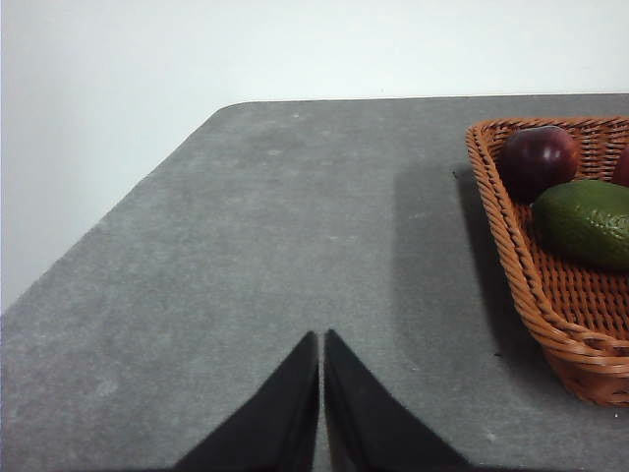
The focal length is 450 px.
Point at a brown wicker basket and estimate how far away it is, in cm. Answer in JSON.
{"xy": [573, 305], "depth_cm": 27.6}
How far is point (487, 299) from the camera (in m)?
0.300
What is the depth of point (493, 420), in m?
0.226
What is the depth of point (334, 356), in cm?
10.5
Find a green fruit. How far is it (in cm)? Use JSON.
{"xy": [582, 215], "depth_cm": 28.7}
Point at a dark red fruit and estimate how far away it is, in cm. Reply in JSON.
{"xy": [538, 159], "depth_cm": 35.4}
